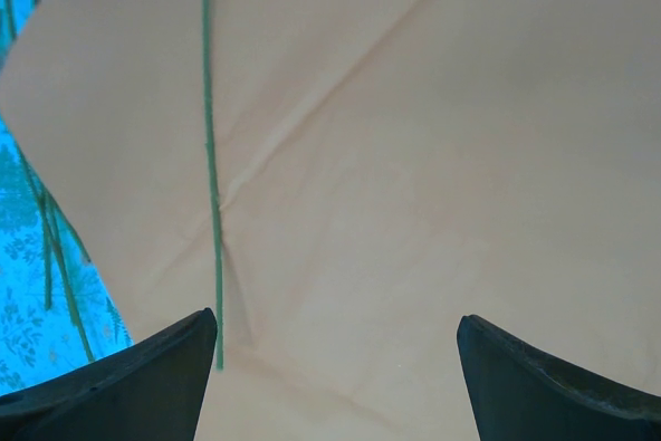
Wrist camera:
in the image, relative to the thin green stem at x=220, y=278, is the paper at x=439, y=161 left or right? Right
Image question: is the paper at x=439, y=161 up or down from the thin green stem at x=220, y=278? Up
